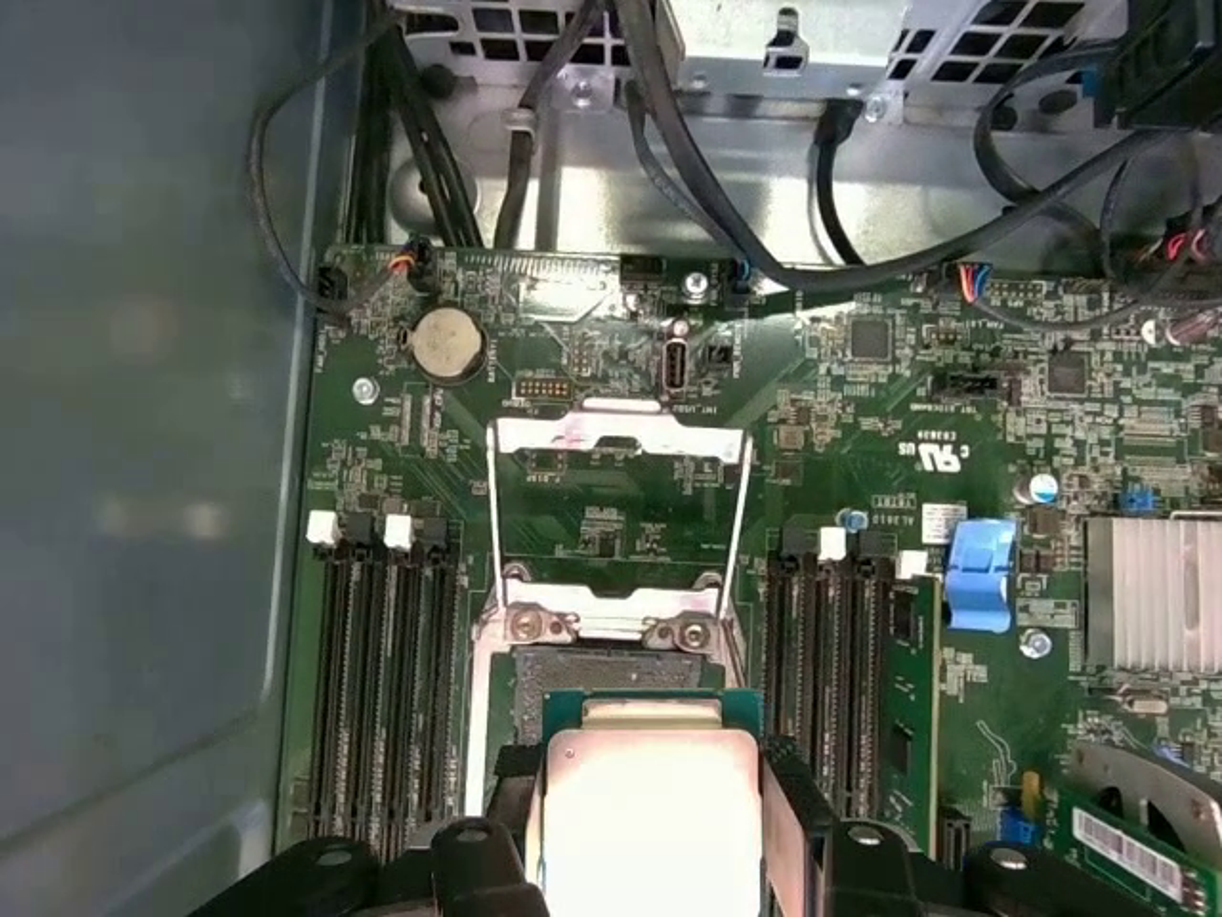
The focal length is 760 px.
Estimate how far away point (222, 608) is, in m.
0.18
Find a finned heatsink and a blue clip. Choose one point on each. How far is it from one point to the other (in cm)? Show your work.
Finned heatsink: pixel (1156, 595), depth: about 20.5 cm
Blue clip: pixel (978, 570), depth: about 21.1 cm
Offset across the image: about 4.7 cm
Depth offset = 21.1 - 20.5 = 0.6 cm
Total distance = sqrt(offset across the image^2 + depth offset^2) = sqrt(4.7^2 + 0.6^2) = 4.7 cm
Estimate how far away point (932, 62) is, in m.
0.23
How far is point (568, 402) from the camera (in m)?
0.22
